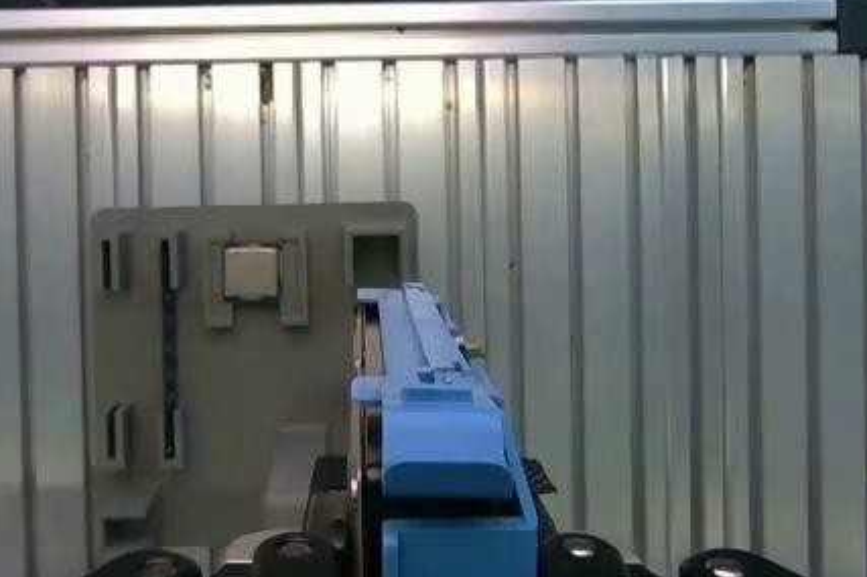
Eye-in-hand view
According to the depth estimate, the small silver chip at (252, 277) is 50.2 cm from the camera.
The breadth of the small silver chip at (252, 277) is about 3.3 cm.
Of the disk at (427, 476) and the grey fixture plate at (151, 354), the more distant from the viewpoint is the grey fixture plate.
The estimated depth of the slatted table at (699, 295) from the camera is 53.1 cm.
